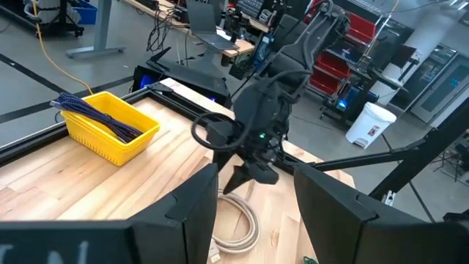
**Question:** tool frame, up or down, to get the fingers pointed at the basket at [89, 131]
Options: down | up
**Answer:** down

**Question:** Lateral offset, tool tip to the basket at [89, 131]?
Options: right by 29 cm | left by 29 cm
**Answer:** left by 29 cm

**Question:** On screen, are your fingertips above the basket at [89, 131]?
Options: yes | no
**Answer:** no

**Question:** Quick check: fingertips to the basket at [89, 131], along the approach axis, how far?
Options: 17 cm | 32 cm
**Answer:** 32 cm

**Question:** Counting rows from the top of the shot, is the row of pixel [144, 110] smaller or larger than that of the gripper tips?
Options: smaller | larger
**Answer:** smaller

